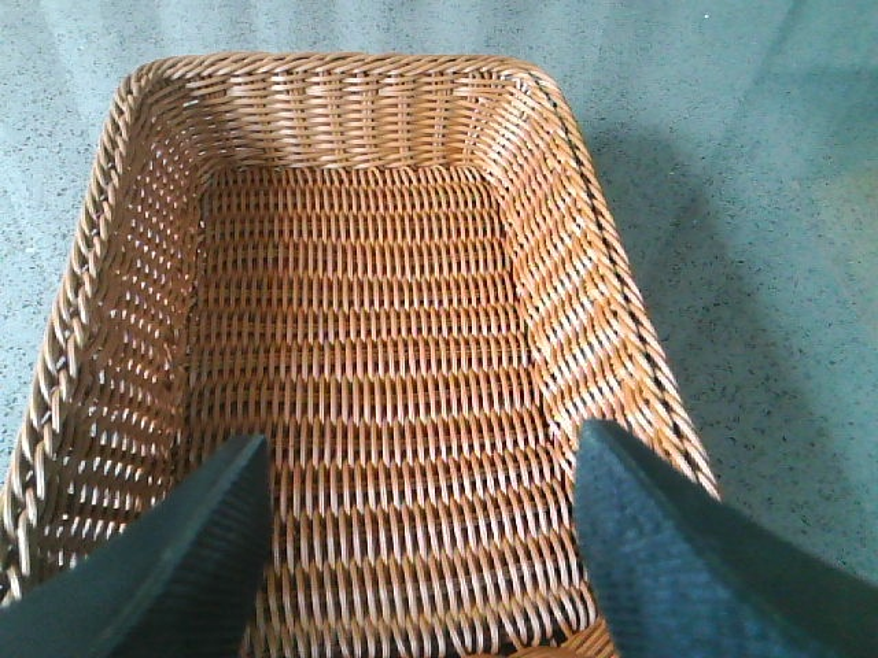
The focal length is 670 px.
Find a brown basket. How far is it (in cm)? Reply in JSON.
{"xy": [345, 82], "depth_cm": 39.0}
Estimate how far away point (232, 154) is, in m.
0.404
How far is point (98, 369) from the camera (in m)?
0.269
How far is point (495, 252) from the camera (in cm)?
38.1
